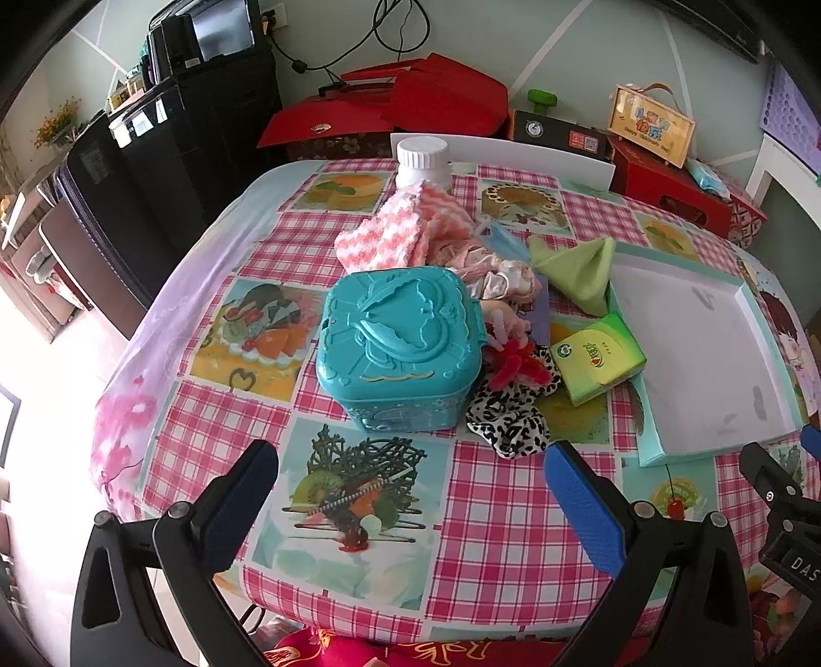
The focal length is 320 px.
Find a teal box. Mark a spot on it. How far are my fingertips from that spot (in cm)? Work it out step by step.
Where the fingertips would meet: pixel (408, 434), depth: about 13.1 cm
Teal box: pixel (403, 336), depth: about 14.6 cm
Ahead = object depth - fingertip depth = 14.6 - 13.1 = 1.5 cm
Right of the fingertips: about -0.2 cm
Down from the fingertips: about -4.2 cm
Distance = sqrt(ahead^2 + right^2 + down^2) = sqrt(1.5^2 + (-0.2)^2 + (-4.2)^2) = 4.5 cm
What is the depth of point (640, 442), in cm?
17.6
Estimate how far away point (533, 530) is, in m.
0.16
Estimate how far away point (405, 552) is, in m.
0.16
